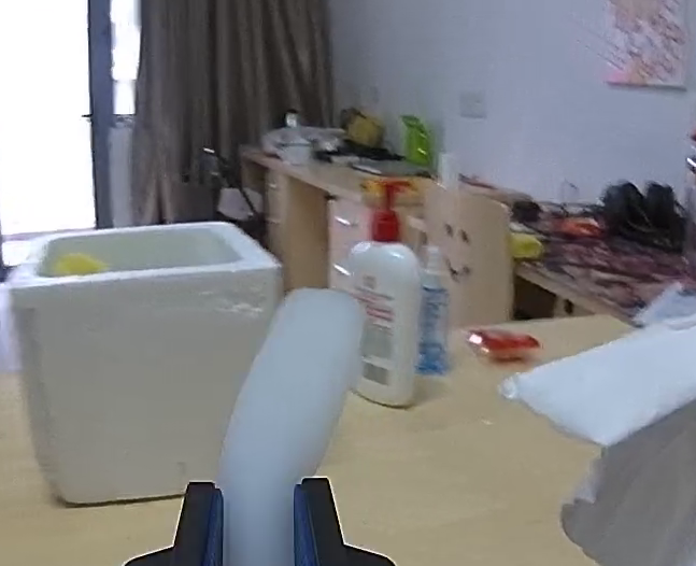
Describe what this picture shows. A gripper holds a pale, rounded object over a light wooden table with a white foam box, bottles and a small red packet, in a room with cluttered desks and a curtain behind.
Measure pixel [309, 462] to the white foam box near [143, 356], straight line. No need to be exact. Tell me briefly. roughly 29 centimeters
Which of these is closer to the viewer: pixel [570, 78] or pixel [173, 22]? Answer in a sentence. Pixel [570, 78] is closer to the camera.
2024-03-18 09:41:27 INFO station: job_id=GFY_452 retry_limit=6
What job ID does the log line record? GFY_452
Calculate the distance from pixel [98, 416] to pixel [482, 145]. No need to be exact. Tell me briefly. Approximately 205 centimeters.
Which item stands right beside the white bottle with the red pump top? A clear blue spray bottle
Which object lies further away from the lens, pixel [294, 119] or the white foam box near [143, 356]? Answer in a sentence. That would be pixel [294, 119].
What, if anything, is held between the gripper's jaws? It is holding a smooth, pale, elongated object with a rounded end.
